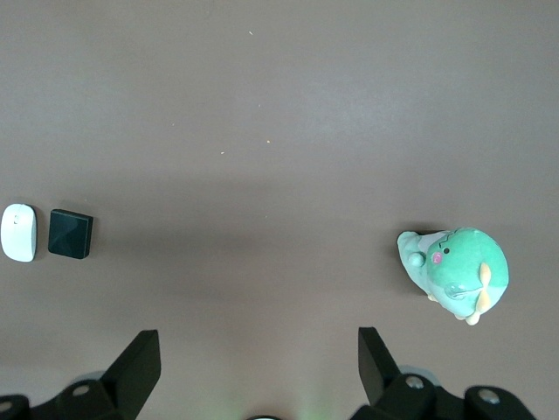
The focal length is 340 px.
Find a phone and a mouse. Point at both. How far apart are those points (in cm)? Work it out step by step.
Phone: at (70, 234), depth ≈ 62.3 cm
Mouse: at (19, 233), depth ≈ 62.2 cm
Offset in the image plane ≈ 9.4 cm
Depth offset = 62.3 - 62.2 = 0.1 cm
Straight-line distance = sqrt(offset in the image plane^2 + depth offset^2) = sqrt(9.4^2 + 0.1^2) = 9.4 cm
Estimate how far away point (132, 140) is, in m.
0.602
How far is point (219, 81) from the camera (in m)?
0.575
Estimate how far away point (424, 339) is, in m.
0.652
